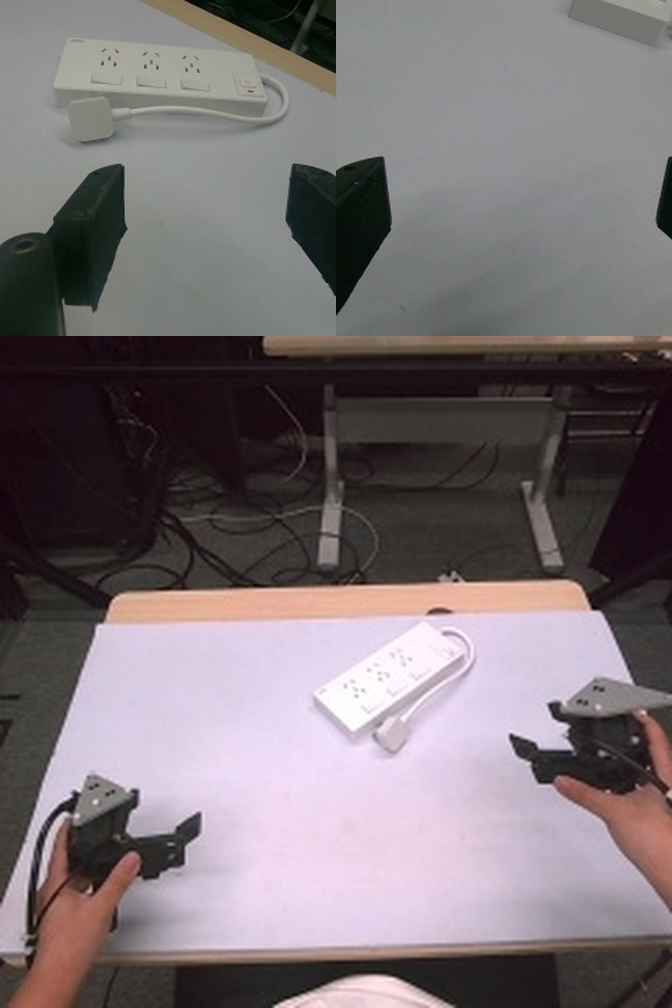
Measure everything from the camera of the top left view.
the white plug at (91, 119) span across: 4 centimeters.
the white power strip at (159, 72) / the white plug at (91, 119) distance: 10 centimeters.
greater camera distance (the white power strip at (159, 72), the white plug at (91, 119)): The white power strip.
